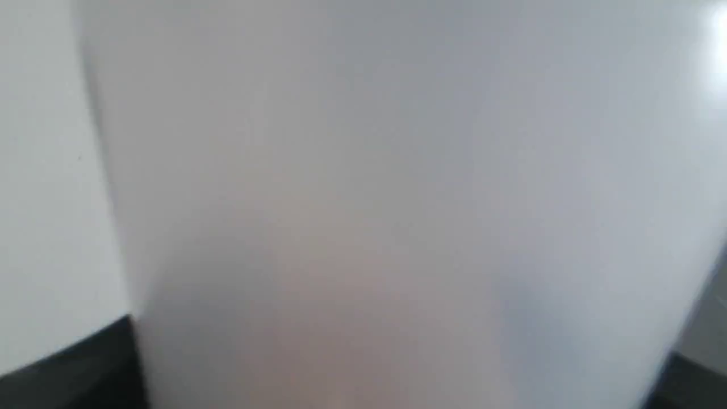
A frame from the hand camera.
Input: Is pixel (38, 82) nearer to the point the photo was taken from than pixel (74, 208)? Return a boolean.
Output: false
Input: Is pixel (54, 111) nearer to the point the photo was taken from than pixel (78, 304)? Return a boolean.
Output: false
Input: Is pixel (49, 196) nearer to the point the photo was taken from than pixel (13, 317)? Return a boolean.
Output: false
Input: Any idea how far pixel (78, 304) is from pixel (38, 82)? Reply in plain English.
Output: Pixel (78, 304) and pixel (38, 82) sit about 21.8 cm from each other.
Input: So how far away from us is pixel (1, 193) in this picture? Reply in plain English.
Output: Pixel (1, 193) lies at roughly 36.7 cm from the camera.
Input: distance from pixel (13, 317) to pixel (49, 196)? Reply in plain English.
Output: From pixel (13, 317) to pixel (49, 196) it is 9.9 cm.
